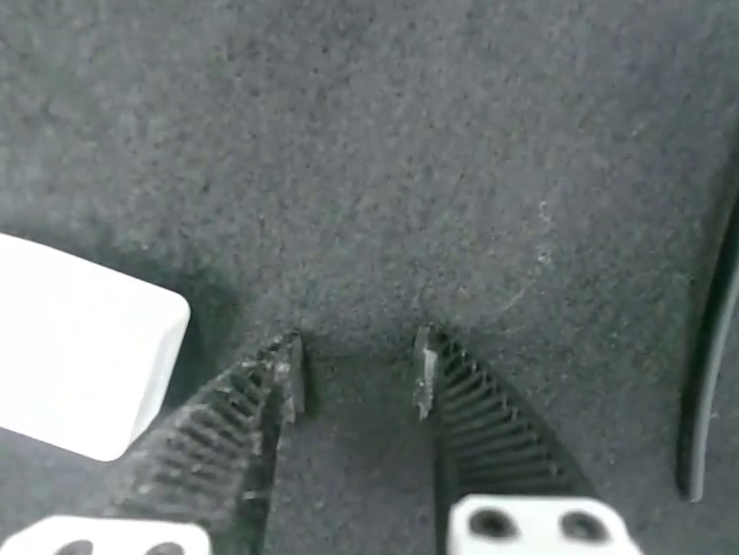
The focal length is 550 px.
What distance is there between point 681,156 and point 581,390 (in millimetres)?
55

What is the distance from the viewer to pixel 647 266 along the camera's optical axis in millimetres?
122

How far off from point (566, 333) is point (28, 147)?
11.9 centimetres

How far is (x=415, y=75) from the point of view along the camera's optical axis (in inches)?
4.32

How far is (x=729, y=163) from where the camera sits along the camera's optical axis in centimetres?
11.8

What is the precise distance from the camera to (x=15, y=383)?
0.323 ft

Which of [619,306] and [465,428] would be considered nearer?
[465,428]

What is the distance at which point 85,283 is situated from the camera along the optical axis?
4.09 inches

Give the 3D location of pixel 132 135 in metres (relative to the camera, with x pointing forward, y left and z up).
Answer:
(0.109, 0.047, 0.028)

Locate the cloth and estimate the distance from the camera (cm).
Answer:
(460, 137), 11.3 cm

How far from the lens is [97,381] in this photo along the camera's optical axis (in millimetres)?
99

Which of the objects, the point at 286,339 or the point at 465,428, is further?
the point at 286,339

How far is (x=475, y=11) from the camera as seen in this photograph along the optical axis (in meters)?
0.107

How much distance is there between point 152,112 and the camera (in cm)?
10.8

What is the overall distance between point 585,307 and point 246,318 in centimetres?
7.5

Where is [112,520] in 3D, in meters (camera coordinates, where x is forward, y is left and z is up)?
(0.076, 0.036, -0.034)

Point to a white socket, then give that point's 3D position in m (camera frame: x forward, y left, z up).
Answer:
(66,344), at (0.098, 0.055, -0.012)

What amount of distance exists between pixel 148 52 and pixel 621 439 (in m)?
0.133
